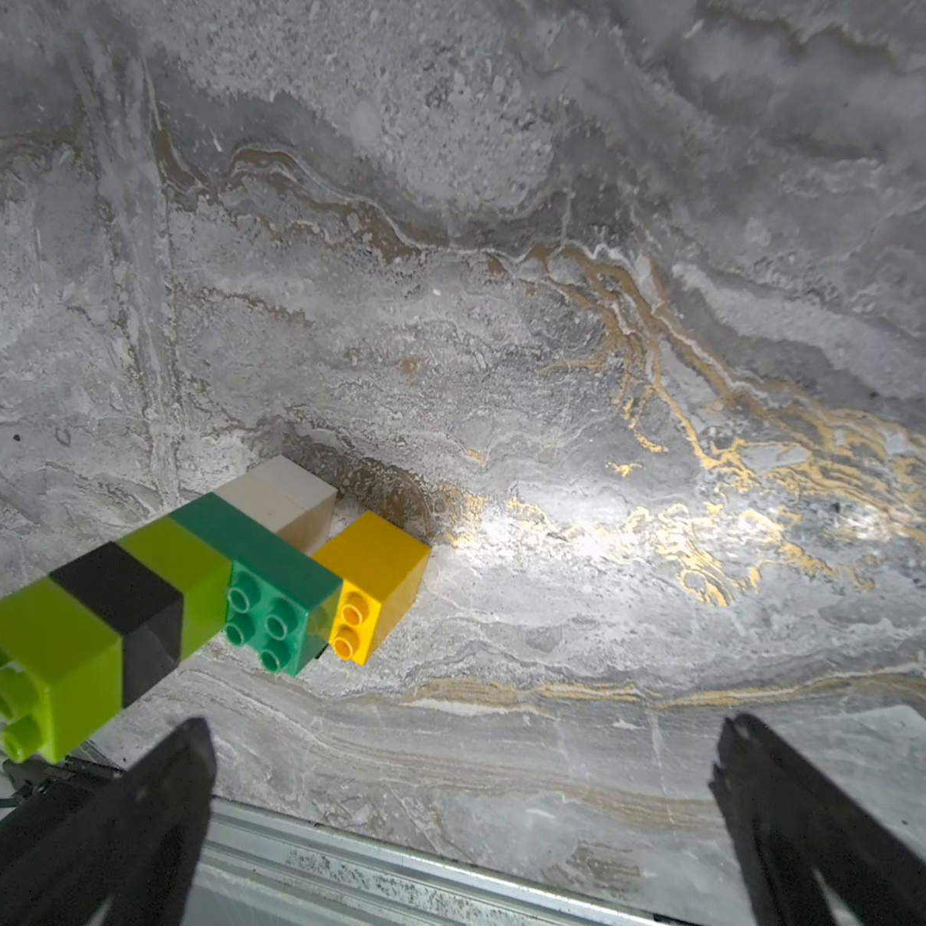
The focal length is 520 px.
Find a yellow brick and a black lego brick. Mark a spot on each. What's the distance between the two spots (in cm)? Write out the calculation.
Yellow brick: at (376, 557), depth ≈ 19.8 cm
Black lego brick: at (124, 593), depth ≈ 15.3 cm
Difference in the image plane ≈ 6.6 cm
Depth difference = 19.8 - 15.3 = 4.5 cm
Distance = √(difference in the image plane² + depth difference²) = √(6.6² + 4.5²) = 8.0 cm
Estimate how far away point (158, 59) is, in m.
0.194
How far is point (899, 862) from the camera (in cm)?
6.2
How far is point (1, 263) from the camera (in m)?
0.271
